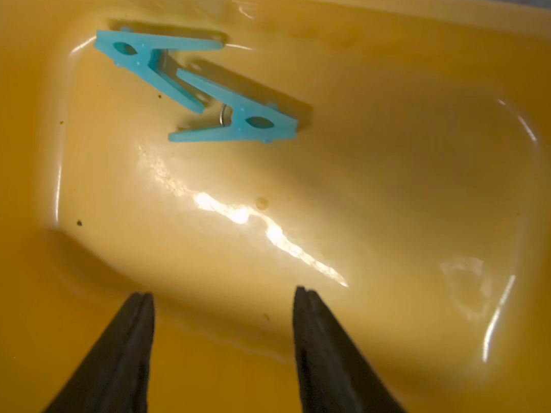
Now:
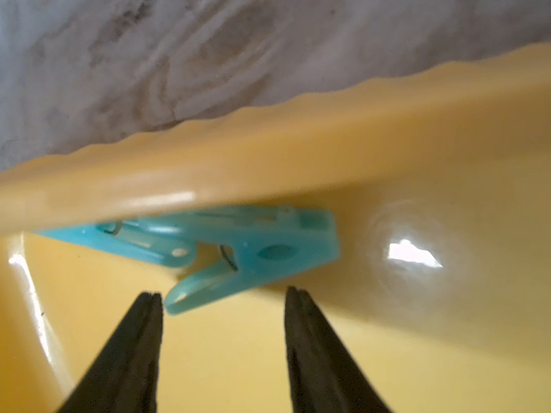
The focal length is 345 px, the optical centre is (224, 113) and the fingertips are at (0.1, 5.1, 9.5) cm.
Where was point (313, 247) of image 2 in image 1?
[283, 127]
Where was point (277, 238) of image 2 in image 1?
[263, 113]
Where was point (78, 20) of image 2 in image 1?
out of view
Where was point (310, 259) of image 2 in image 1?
[278, 134]
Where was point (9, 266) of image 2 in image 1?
[67, 56]
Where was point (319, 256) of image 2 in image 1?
[284, 134]
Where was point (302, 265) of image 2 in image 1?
[272, 136]
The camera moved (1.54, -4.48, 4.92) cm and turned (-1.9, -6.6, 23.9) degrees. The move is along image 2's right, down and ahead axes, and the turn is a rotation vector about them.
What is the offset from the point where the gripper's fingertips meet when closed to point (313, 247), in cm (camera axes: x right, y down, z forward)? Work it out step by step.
Match in image 1: (283, 127)
Lens distortion: small
With the camera's turn undone = (283, 127) rotated by (1.9, 6.6, -23.9) degrees = (322, 82)
Shift in y = 82 - 247 = -165 px
Pixels from centre = 82 - 113 = -31 px
Depth = (focal length * move down - pixels from centre * move ahead) / shift = (345 * (-4.48) - (-31) * 4.92) / (-165) = (-1545.6 - (-152.52)) / (-165) = -1393.08 / (-165) = 8.4 cm
Right of the camera: about 2.2 cm
Down from the camera: about 3.1 cm
Offset = (right, down, depth) - fingertips = (2.2, 3.1, 8.4) - (0.1, 5.1, 9.5) = (2.1, -2.0, -1.1) cm
Would the fingertips close on that exact spot? no
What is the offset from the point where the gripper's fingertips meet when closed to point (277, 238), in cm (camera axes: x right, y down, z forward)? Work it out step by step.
Match in image 1: (263, 113)
Lens distortion: small
With the camera's turn undone = (263, 113) rotated by (1.9, 6.6, -23.9) degrees = (297, 77)
Shift in y = 77 - 238 = -161 px
Pixels from centre = 77 - 113 = -36 px
Depth = (focal length * move down - pixels from centre * move ahead) / shift = (345 * (-4.48) - (-36) * 4.92) / (-161) = (-1545.6 - (-177.12)) / (-161) = -1368.48 / (-161) = 8.5 cm
Right of the camera: about 1.3 cm
Down from the camera: about 2.9 cm
Offset = (right, down, depth) - fingertips = (1.3, 2.9, 8.5) - (0.1, 5.1, 9.5) = (1.2, -2.2, -1.0) cm
Would the fingertips close on that exact spot? no
